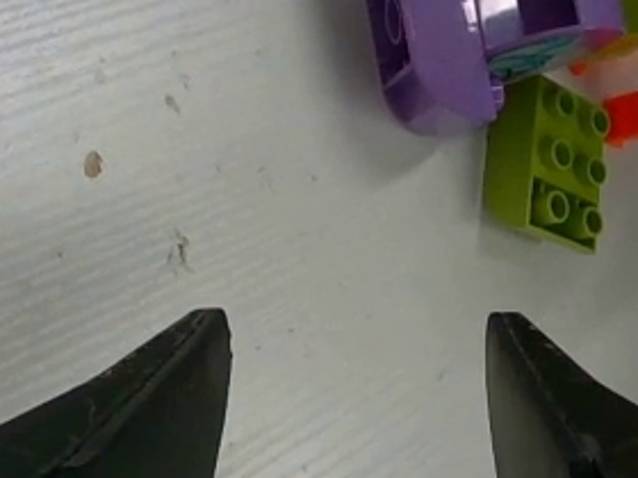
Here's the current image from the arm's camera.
The real width of the yellow-green lego at pixel (x=547, y=135) is roughly 3.7 cm.
Seen from the camera, the yellow-green lego at pixel (x=547, y=135) lies at a depth of 26.2 cm.
